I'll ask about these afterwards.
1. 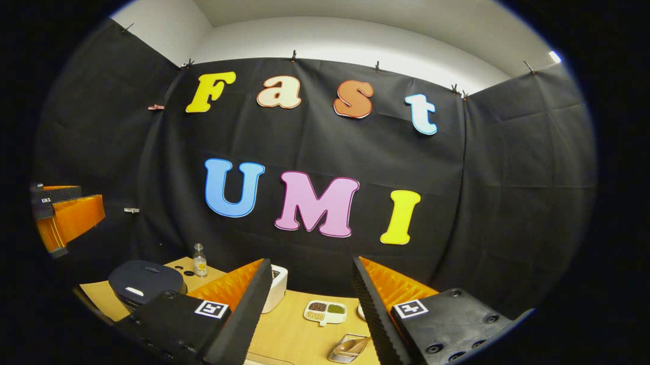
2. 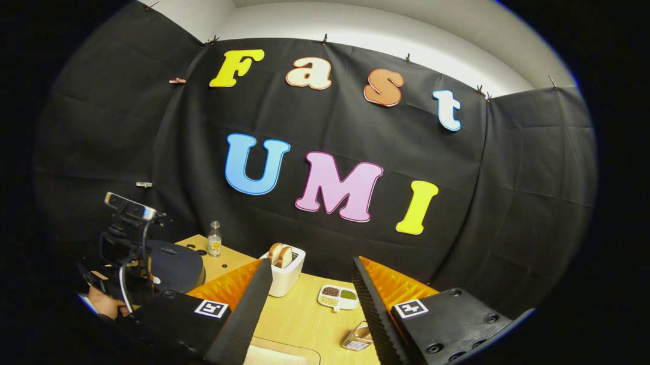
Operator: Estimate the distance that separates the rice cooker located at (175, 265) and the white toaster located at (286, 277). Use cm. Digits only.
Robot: 35.6
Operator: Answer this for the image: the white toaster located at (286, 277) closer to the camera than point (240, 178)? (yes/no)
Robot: yes
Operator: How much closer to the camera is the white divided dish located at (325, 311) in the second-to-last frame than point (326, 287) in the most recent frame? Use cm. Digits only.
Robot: 10.7
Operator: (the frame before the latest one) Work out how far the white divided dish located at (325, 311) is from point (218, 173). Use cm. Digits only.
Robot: 86.3
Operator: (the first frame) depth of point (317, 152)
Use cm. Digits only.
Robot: 89.7
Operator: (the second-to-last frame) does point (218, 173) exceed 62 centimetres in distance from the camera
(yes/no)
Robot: yes
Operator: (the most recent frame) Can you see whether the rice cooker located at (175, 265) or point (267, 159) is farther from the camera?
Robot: point (267, 159)
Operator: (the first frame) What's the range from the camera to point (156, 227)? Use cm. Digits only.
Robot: 77.8
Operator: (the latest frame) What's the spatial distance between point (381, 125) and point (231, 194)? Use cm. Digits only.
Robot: 83.4
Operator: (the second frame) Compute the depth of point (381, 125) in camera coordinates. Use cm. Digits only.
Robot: 88.2
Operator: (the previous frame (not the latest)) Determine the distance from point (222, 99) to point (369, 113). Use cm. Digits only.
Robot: 82.7
